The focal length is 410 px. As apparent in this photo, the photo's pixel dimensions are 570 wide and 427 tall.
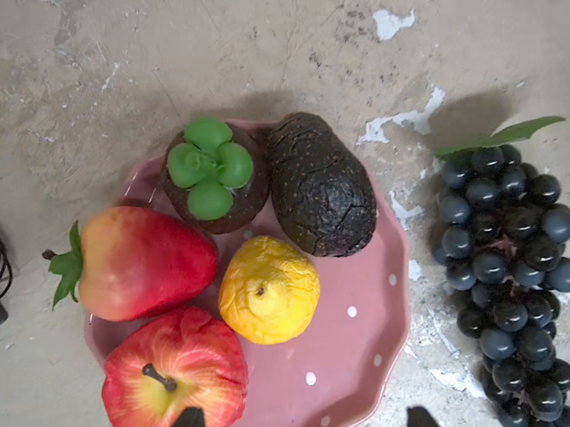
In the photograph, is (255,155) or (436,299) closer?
(255,155)

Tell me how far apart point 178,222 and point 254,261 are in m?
0.052

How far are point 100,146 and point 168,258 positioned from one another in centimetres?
10.2

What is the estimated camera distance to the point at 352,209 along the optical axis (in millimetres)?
213

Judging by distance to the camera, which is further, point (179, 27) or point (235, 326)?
point (179, 27)

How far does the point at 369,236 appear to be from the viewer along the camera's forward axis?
0.744 feet

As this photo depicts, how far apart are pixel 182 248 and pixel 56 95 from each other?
14.1 cm

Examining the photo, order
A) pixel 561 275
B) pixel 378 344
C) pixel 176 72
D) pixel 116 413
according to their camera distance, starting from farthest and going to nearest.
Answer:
pixel 176 72 > pixel 378 344 > pixel 561 275 > pixel 116 413

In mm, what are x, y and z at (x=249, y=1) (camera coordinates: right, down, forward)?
(-24, -139, 285)

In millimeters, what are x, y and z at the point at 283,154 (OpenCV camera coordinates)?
(0, -29, 217)

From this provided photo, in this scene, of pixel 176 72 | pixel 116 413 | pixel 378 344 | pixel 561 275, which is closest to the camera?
pixel 116 413

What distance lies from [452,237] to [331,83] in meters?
0.126

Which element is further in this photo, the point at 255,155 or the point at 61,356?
the point at 61,356

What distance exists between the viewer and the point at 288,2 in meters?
0.285

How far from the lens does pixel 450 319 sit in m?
0.271

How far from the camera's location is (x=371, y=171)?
278mm

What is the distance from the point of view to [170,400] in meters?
0.195

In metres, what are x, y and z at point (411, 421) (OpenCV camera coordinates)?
(0.028, 0.043, 0.091)

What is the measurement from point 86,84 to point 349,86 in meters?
0.178

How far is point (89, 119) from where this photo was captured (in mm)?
279

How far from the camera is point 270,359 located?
0.853 ft

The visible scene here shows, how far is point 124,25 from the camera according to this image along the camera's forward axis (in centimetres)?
28.3

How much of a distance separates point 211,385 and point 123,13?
236mm
